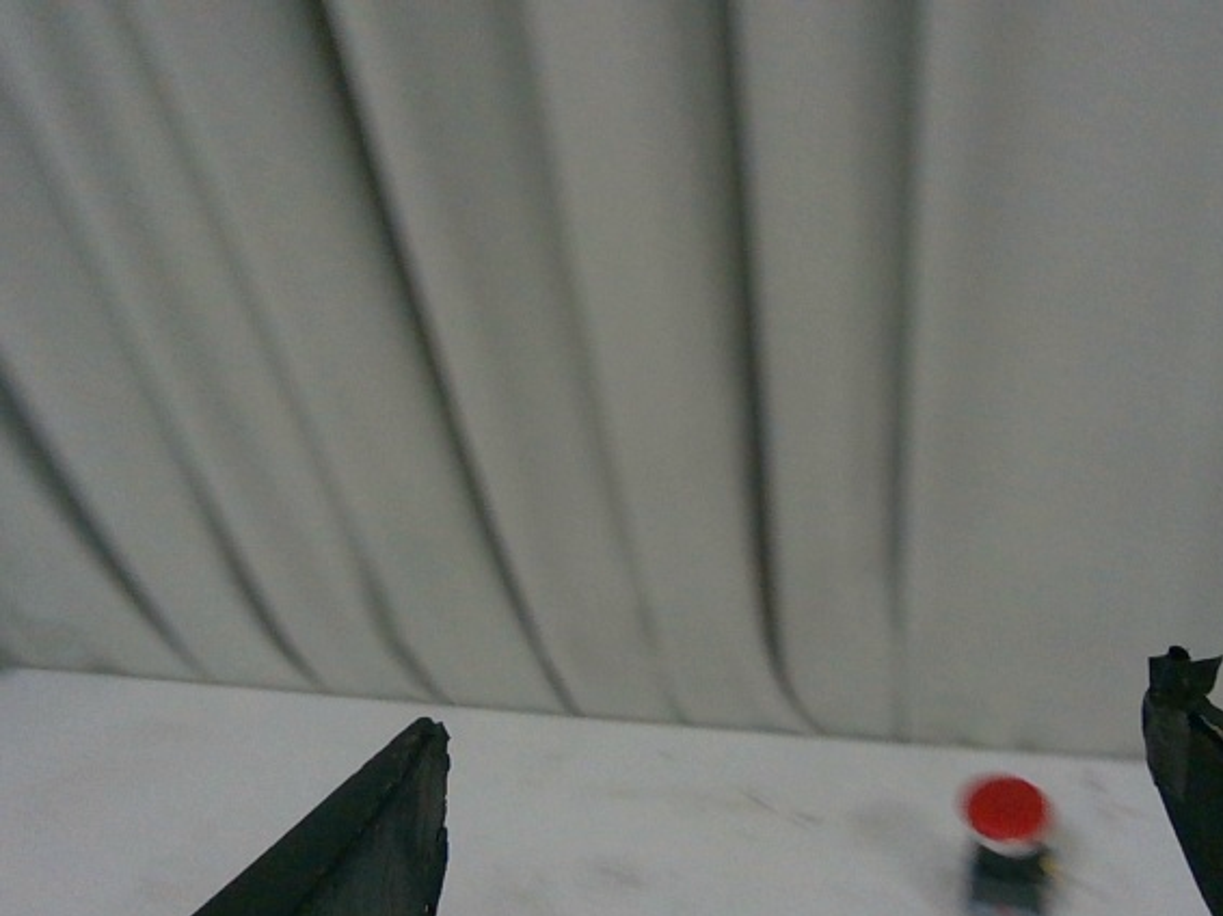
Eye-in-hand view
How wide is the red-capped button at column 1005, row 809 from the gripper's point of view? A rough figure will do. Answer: ~36 mm.
